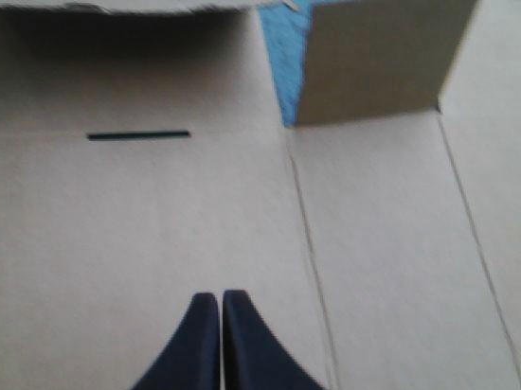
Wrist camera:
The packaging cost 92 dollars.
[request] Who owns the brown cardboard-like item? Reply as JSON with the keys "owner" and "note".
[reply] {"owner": null, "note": "The photo can't show who owns it."}
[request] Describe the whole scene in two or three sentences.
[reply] Pale brown, cardboard-like panels with creases fill most of the view, and a thin dark line shows at the upper left. A patch of blue is visible at the top beside a darker brown flap. Two dark gripper fingers point up from the bottom edge.
[request] Along the tool's pointing axis, how far past the tip is the box located at (133, 227)?
[reply] 14.0 centimeters.
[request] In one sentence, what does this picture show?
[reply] It shows a slightly blurry close view of creased, cardboard-like panels with a bit of blue at the top and two dark gripper fingers at the bottom.
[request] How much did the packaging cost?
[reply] 92 dollars
